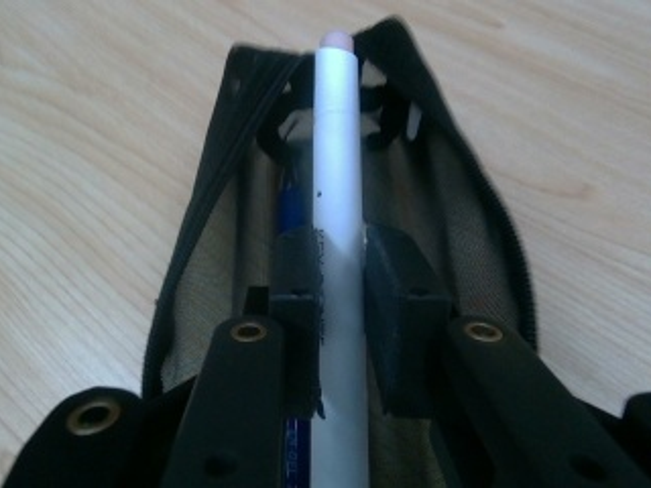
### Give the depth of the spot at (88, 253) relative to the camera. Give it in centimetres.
18.8

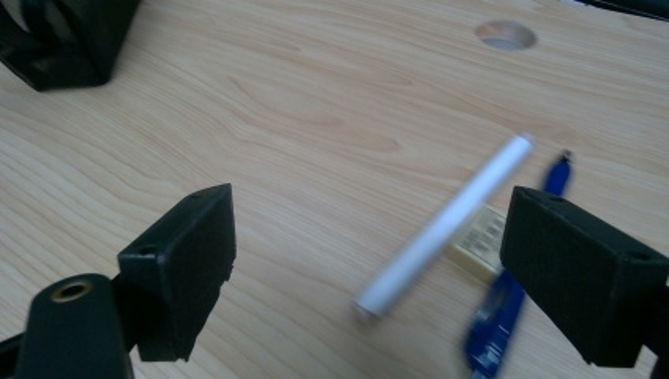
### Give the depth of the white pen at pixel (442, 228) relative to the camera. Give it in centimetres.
16.9

